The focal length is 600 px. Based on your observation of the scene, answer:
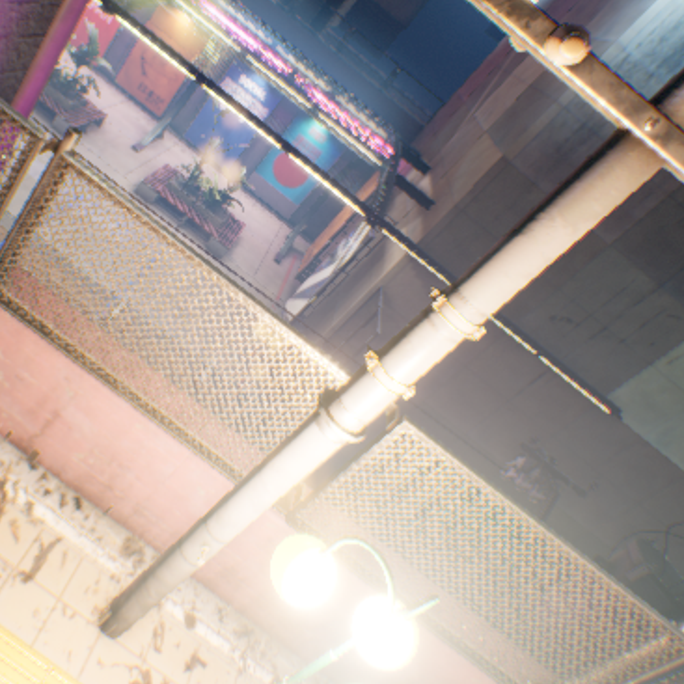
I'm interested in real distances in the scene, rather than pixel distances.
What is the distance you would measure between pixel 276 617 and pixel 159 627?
0.91 meters

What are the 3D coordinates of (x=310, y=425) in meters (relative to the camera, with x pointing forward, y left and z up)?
(3.05, 0.18, -0.40)

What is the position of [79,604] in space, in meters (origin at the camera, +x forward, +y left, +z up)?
(3.97, 1.75, -1.71)

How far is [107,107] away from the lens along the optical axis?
22.9 meters

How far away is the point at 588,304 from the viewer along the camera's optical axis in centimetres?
1535

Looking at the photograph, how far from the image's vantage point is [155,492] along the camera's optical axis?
431 cm

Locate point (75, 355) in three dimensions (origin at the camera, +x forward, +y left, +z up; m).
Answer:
(3.75, 1.76, -0.08)

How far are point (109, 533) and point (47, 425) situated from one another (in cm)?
93

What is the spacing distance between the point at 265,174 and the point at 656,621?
79.8 ft

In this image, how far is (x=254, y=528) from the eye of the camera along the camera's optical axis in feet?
14.3

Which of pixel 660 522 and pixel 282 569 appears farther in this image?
pixel 660 522

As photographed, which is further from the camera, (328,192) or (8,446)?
(328,192)

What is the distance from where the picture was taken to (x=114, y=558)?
4349 mm

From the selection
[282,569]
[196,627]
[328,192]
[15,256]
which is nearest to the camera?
[282,569]

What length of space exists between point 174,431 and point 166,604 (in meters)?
1.38

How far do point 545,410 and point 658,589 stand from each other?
9.36 m

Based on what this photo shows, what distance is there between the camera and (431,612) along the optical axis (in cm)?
451

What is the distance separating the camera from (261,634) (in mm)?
4837

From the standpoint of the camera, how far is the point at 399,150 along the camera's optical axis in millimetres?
17209

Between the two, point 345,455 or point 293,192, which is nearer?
point 345,455

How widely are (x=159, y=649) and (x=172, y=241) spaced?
9.22 ft

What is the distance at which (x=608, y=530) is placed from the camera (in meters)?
18.7

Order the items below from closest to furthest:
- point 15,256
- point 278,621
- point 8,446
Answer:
1. point 15,256
2. point 8,446
3. point 278,621
